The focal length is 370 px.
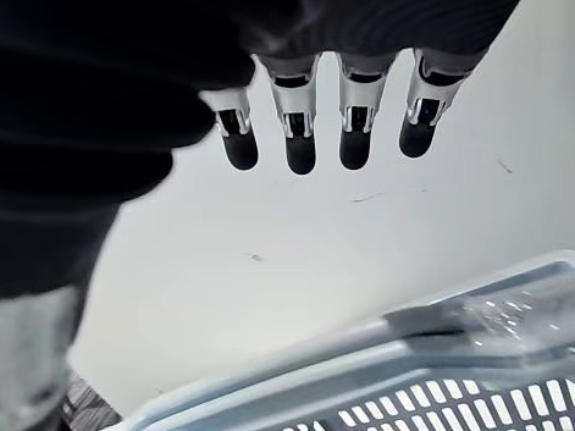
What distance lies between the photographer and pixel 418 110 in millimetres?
151

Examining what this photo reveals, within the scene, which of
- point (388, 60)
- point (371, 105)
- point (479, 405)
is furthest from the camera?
point (479, 405)

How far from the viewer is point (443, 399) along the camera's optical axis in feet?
1.01

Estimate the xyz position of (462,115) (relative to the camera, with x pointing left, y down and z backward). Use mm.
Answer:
(-177, -102, -370)

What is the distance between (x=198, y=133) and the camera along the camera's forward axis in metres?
0.07

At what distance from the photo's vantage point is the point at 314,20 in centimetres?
6.5

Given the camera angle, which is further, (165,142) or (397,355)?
(397,355)

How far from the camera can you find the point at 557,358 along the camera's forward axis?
12.2cm

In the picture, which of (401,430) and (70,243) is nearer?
(70,243)

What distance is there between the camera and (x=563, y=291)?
131 mm

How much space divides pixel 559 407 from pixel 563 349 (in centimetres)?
23.7

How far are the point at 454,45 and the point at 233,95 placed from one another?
0.08 metres

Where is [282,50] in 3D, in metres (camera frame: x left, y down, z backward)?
(0.001, -0.032, -0.071)

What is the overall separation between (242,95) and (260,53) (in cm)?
7.2

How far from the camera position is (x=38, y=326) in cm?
7.8

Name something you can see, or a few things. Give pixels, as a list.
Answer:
- handle (405, 337)

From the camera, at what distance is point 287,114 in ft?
0.54

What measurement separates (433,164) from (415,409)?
24.4 cm
